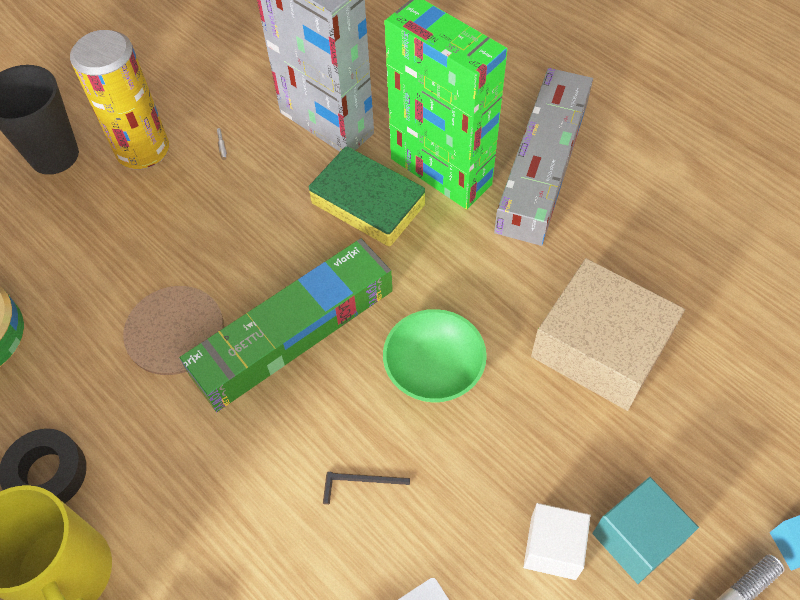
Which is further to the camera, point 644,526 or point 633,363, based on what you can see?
point 633,363

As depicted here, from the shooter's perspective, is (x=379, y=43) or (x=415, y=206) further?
(x=379, y=43)

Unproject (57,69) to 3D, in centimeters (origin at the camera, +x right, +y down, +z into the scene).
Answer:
(-36.1, -24.3, 91.2)

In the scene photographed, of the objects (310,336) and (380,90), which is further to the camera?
(380,90)

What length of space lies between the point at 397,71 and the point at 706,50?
1.228 feet

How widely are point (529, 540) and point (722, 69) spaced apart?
543mm

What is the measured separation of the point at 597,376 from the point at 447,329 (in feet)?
0.427

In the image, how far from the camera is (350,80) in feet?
2.519

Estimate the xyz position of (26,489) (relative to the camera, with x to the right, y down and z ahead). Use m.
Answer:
(-0.253, 0.128, 0.585)

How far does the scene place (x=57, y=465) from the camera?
2.267 feet

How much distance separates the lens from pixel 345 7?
27.56 inches

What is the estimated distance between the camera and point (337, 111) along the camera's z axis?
2.604 feet

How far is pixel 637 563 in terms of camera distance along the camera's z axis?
0.610m

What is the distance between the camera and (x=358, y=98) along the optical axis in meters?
0.796

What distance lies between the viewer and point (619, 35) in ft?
3.016

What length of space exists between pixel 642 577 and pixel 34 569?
1.466 ft

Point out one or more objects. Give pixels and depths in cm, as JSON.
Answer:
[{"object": "box", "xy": [606, 333], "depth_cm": 68.4}]

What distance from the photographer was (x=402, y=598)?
63.3 cm
